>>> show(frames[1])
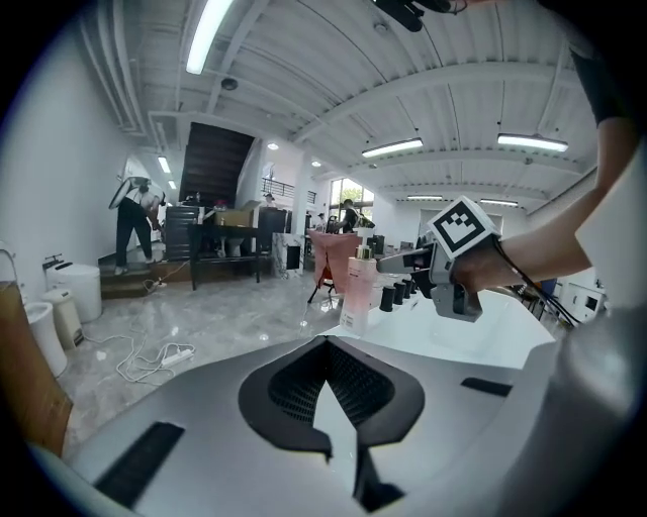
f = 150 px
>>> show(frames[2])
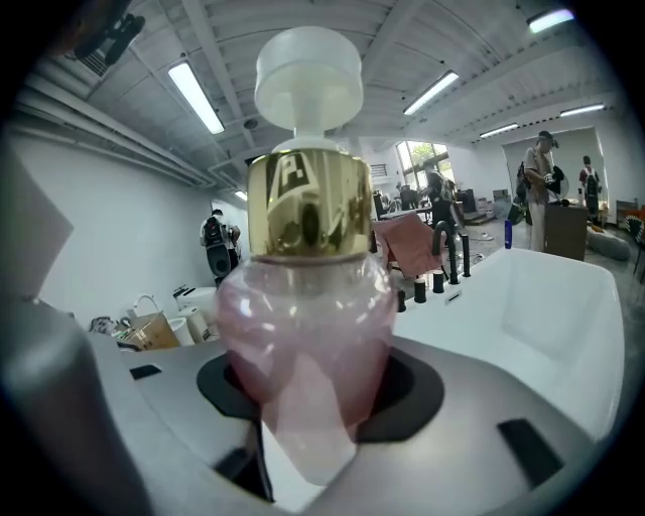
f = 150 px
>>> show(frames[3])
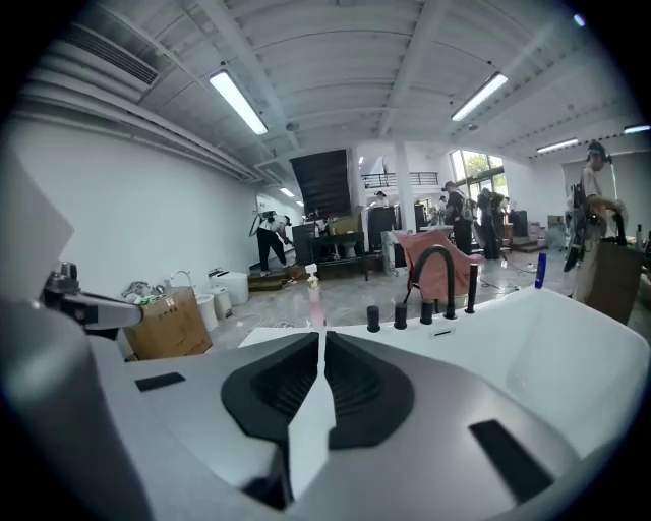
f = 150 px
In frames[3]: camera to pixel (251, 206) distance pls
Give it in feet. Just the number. 13.2
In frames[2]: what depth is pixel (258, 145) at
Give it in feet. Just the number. 8.2
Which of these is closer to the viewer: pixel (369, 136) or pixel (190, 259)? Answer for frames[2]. pixel (190, 259)
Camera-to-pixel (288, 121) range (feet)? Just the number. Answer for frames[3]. 6.5
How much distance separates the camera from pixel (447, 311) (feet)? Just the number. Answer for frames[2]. 1.7
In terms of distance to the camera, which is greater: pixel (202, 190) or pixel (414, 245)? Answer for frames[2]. pixel (202, 190)
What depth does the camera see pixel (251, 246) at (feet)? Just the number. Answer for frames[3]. 12.6
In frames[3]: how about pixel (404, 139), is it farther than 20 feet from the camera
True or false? false
